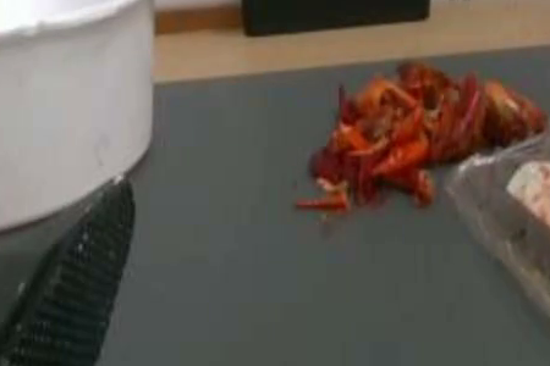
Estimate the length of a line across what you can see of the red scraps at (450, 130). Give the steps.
Physical size: about 13.3 cm
Edges: (327, 141), (545, 123)
Size in pixels = sqrt((545 - 327)^2 + (141 - 123)^2) = 219 px
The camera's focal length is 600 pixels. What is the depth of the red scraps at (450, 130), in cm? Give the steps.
Depth = focal length * physical size / size in pixels = 600 * 13.3 / 219 = 36.4 cm
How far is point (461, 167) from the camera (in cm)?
31.7
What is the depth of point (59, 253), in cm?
9.4
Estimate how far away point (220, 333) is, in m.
0.232
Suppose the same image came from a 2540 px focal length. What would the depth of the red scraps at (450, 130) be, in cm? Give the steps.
Depth = focal length * physical size / size in pixels = 2540 * 13.3 / 219 = 154.3 cm
